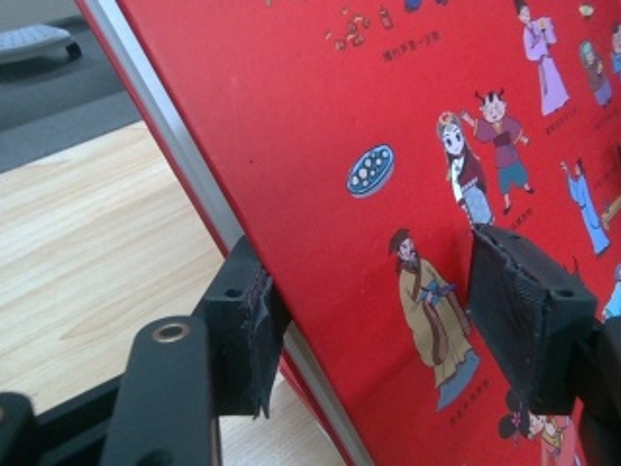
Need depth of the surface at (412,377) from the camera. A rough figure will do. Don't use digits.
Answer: nine centimetres
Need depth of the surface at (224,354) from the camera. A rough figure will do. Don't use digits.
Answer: seven centimetres
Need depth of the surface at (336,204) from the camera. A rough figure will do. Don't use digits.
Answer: eight centimetres
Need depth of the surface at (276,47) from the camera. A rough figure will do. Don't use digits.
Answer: eight centimetres
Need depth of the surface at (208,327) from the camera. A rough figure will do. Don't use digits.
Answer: seven centimetres
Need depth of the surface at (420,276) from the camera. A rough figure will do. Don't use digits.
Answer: nine centimetres
